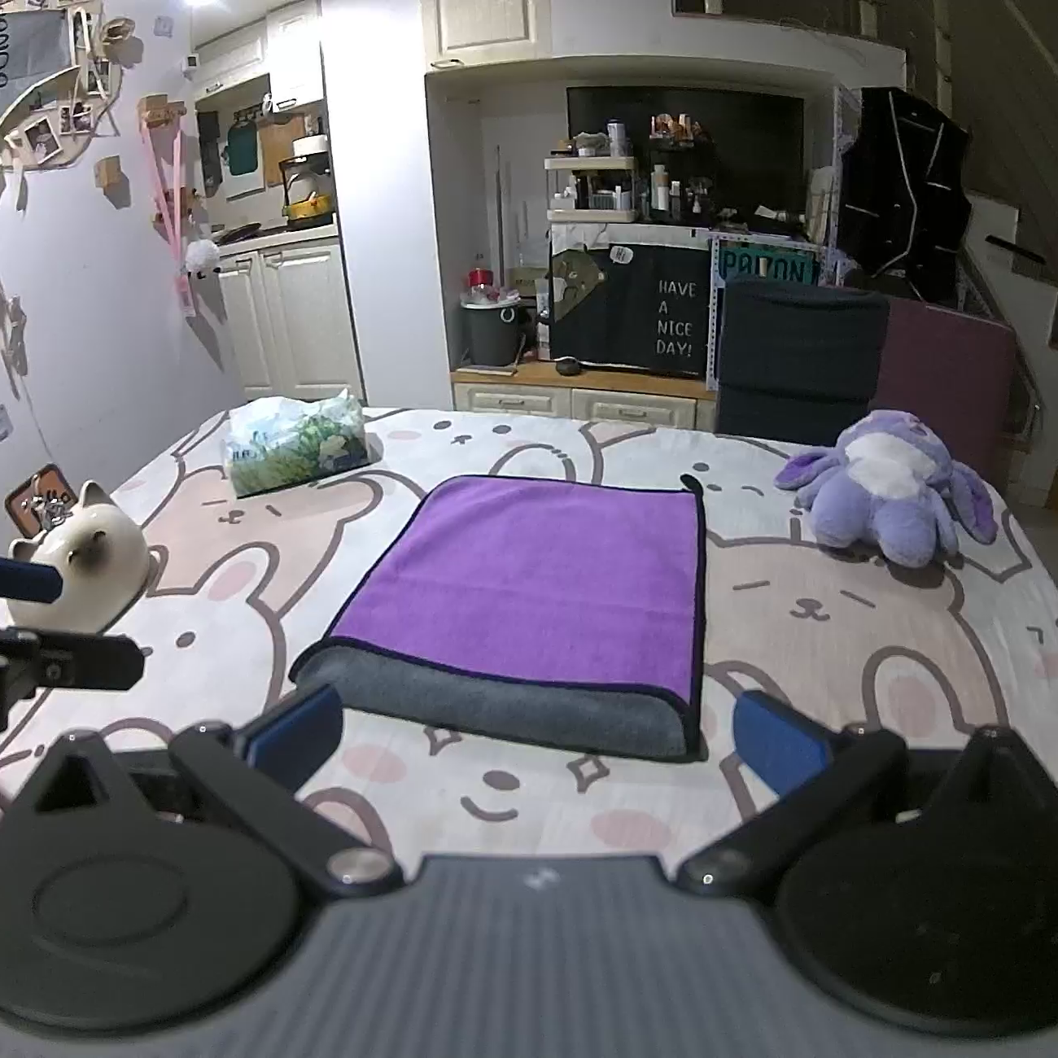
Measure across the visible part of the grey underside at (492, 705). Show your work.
True span ≈ 4.0 cm
Endpoints: (488, 735), (497, 679)
Apparent span = √((497 − 488)² + (735 − 679)²) = 57 px
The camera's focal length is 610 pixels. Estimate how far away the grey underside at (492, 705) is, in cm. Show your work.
Depth = focal length × true span ÷ apparent span = 610 × 4.0 ÷ 57 = 42.8 cm
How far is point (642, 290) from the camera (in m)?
2.109
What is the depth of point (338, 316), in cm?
242.2
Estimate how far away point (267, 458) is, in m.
0.665
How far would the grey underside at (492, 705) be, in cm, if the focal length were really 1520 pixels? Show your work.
Depth = focal length × true span ÷ apparent span = 1520 × 4.0 ÷ 57 = 106.7 cm
